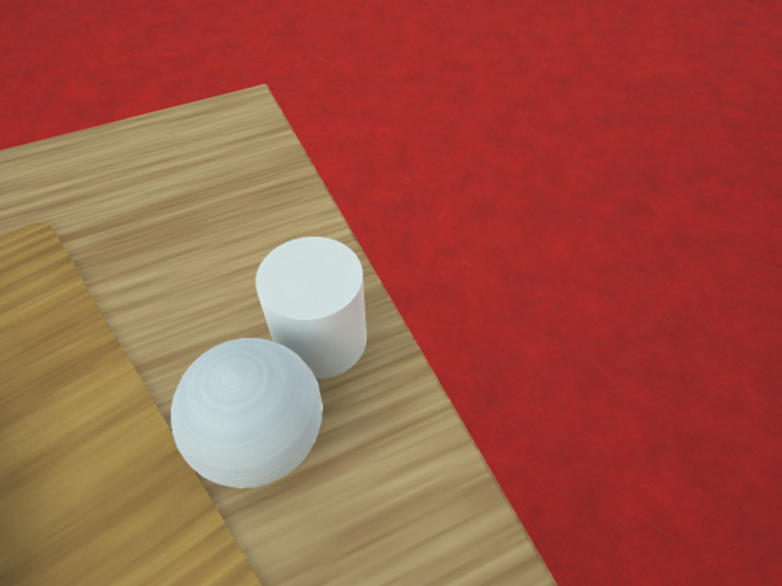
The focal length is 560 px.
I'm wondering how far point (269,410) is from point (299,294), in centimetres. 5.2 centimeters
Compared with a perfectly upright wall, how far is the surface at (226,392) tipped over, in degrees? 80 deg
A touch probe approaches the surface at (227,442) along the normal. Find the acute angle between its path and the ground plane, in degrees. 41 deg
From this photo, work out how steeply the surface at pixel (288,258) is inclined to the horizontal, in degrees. 0 deg
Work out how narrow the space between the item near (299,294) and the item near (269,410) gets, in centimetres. 0.5 centimeters
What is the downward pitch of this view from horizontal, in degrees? 53 deg
